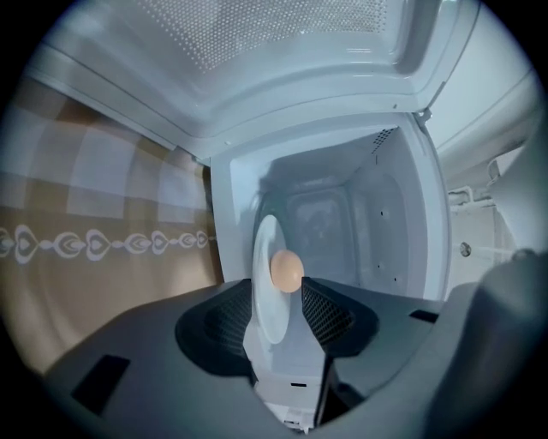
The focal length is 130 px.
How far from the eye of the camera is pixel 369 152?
0.134m

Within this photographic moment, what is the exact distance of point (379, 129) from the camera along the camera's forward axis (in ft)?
0.291

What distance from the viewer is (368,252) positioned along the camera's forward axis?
247 mm

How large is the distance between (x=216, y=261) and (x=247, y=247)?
0.047 meters

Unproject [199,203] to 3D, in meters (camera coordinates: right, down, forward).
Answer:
(-0.083, -0.015, 0.130)

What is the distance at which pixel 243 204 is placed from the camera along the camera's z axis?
13.6 centimetres

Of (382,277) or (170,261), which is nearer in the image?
(170,261)

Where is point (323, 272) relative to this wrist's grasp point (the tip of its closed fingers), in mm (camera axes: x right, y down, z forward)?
(125, 100, 225)

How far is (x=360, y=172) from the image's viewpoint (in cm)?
20.2

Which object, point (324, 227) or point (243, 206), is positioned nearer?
point (243, 206)

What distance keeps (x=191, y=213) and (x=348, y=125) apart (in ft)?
0.560

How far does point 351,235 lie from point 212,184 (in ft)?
1.118

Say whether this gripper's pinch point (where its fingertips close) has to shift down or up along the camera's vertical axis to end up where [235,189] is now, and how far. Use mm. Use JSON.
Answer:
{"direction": "up", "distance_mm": 81}

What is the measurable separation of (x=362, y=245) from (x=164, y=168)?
1.224 feet

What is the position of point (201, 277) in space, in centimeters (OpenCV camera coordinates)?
(-7.6, 6.1, 11.5)

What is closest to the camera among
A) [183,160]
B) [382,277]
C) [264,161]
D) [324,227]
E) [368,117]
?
[368,117]

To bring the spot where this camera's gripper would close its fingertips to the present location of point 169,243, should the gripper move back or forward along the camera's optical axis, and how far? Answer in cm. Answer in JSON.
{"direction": "back", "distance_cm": 2.0}

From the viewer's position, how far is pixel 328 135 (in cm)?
10.5

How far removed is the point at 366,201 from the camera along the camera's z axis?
0.749 ft

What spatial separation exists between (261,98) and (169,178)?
102mm

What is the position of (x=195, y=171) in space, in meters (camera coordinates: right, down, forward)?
(-0.090, -0.051, 0.127)

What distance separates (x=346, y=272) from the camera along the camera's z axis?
31.9 centimetres

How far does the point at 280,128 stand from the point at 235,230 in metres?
0.101

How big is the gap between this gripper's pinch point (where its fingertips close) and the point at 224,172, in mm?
117

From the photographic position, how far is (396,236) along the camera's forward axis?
0.153 metres

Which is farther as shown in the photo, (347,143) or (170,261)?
(347,143)

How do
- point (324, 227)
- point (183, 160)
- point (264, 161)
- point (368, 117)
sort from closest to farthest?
point (368, 117) < point (183, 160) < point (264, 161) < point (324, 227)
